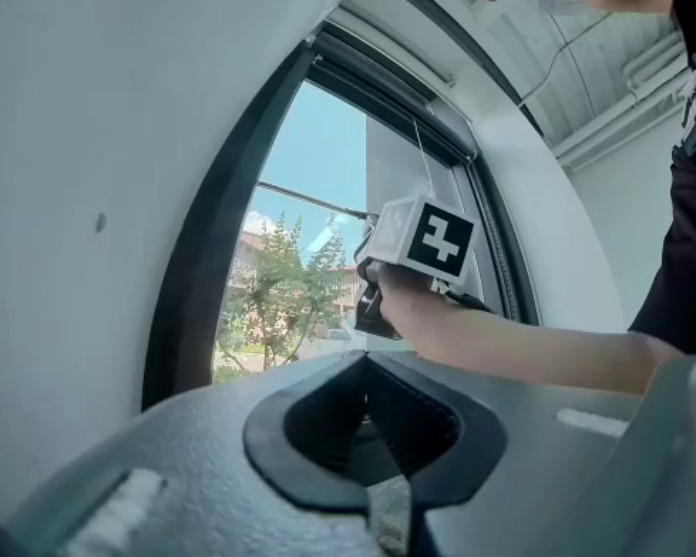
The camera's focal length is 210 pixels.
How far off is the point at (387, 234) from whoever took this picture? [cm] 19.7 centimeters
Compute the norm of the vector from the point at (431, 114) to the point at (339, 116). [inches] 12.5 inches
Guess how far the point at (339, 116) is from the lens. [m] 0.507 meters
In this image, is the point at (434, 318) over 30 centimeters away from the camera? No
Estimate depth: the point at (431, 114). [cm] 55.2 centimeters
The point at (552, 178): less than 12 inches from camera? No
